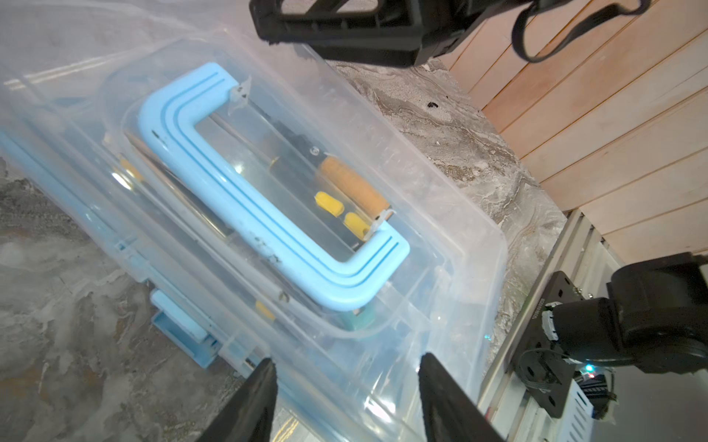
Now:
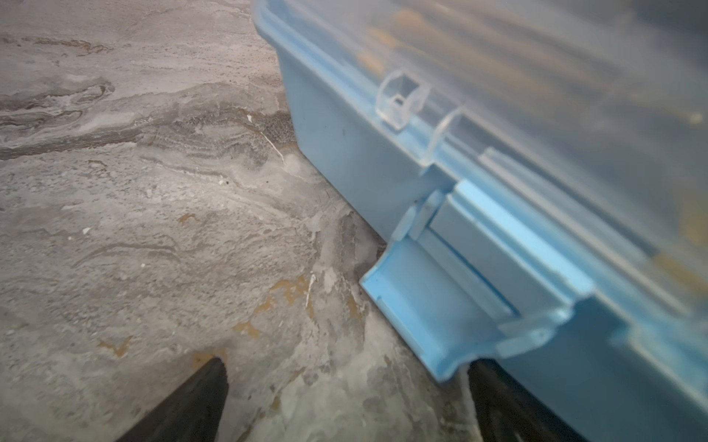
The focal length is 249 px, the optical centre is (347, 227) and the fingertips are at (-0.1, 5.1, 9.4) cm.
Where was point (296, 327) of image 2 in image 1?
[27, 414]
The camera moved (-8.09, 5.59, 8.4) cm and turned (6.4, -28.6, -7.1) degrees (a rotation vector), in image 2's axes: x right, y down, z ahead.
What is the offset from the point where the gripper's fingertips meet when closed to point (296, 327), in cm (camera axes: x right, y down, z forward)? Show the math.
Match in image 1: (27, 414)
Lens distortion: small
With the camera's turn undone = (27, 414) rotated by (-6.4, 28.6, 7.1) degrees = (215, 359)
Shift in x = 215 − 296 = -81 px
Pixels from centre = 215 − 347 = -132 px
Depth = (focal length × move right − pixels from centre × move ahead) ÷ shift = (249 × (-8.09) − (-132) × 8.4) ÷ (-81) = (-2014.41 − (-1108.8)) ÷ (-81) = -905.61 ÷ (-81) = 11.2 cm
Right of the camera ≈ -2.3 cm
Down from the camera ≈ 4.2 cm
From the fingertips = (right, down, depth) − fingertips = (-2.3, 4.2, 11.2) − (-0.1, 5.1, 9.4) = (-2.2, -0.9, 1.8) cm
If I closed now, would that point be between the fingertips? no
